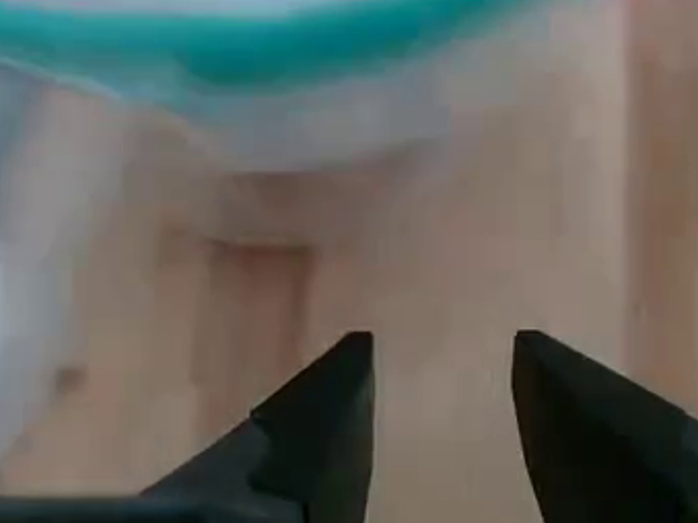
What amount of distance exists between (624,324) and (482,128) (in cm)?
5.7

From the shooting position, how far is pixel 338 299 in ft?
0.51

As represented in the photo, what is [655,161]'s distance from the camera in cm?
15.4

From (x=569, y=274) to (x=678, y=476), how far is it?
9.3cm

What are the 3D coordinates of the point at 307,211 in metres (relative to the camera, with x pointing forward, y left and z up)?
(0.160, 0.010, 0.012)

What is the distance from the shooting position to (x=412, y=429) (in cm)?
14.4

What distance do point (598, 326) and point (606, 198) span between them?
0.101 ft

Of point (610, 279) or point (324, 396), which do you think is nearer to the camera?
point (324, 396)

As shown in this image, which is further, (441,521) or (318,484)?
(441,521)

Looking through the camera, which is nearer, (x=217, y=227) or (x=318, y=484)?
(x=318, y=484)

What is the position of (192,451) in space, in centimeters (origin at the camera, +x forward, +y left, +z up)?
(14.9, 3.4, -4.2)

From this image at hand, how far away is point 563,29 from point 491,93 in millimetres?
27

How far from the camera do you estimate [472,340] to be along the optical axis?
14.8 centimetres

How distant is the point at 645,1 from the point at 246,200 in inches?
4.51

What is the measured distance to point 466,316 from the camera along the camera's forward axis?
5.88 inches

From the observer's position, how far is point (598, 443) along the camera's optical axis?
73 mm

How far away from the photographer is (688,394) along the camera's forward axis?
0.14 meters

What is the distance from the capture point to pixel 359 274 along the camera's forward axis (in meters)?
0.16

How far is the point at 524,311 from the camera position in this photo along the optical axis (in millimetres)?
147

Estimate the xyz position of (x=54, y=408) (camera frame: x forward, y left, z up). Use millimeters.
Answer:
(153, 65, -33)
